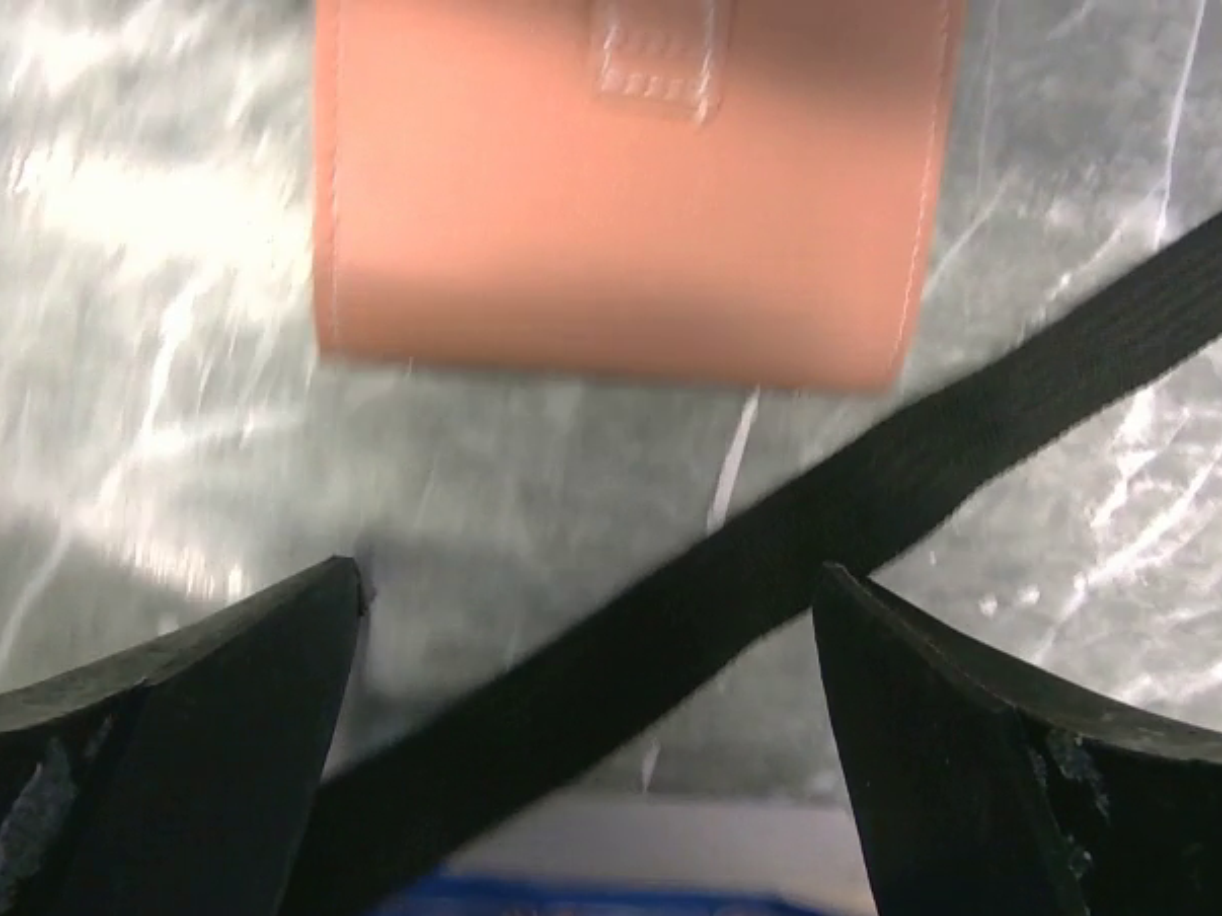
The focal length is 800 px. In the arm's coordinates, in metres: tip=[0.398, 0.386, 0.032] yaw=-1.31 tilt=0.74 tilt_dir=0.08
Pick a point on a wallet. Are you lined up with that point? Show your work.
Wallet: pixel (683, 191)
Where the gripper would land if it went straight down: (575, 563)
Gap right in the image ≈ 0.016 m
Gap up in the image ≈ 0.068 m
Image right, in the arm's axes = (cos(yaw), sin(yaw)) = (cos(-1.31), sin(-1.31)) = (0.258, -0.966)
Image up, in the arm's axes = (-sin(yaw), cos(yaw)) = (0.966, 0.258)
Move = gap right · image right + gap up · image up = 0.016 · (0.258, -0.966) + 0.068 · (0.966, 0.258) = (0.070, 0.002) m
Goal = tip + move = (0.398, 0.386) + (0.070, 0.002) = (0.468, 0.388) m
Distance to move = √(0.070² + 0.002²) = 0.070 m
Lined up (within 0.02 m)? 0.070 ≥ 0.02, so no
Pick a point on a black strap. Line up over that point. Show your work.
Black strap: pixel (592, 688)
Where the gripper would land if it went straight down: (575, 563)
Gap right in the image ≈ 0.004 m
Gap up in the image ≈ -0.028 m
Image right, in the arm's axes = (cos(yaw), sin(yaw)) = (cos(-1.31), sin(-1.31)) = (0.258, -0.966)
Image up, in the arm's axes = (-sin(yaw), cos(yaw)) = (0.966, 0.258)
Move = gap right · image right + gap up · image up = 0.004 · (0.258, -0.966) + (-0.028) · (0.966, 0.258) = (-0.026, -0.011) m
Goal = tip + move = (0.398, 0.386) + (-0.026, -0.011) = (0.372, 0.375) m
Distance to move = √((-0.026)² + (-0.011)²) = 0.028 m
Lined up before the move (within 0.02 m)? 0.028 ≥ 0.02, so no
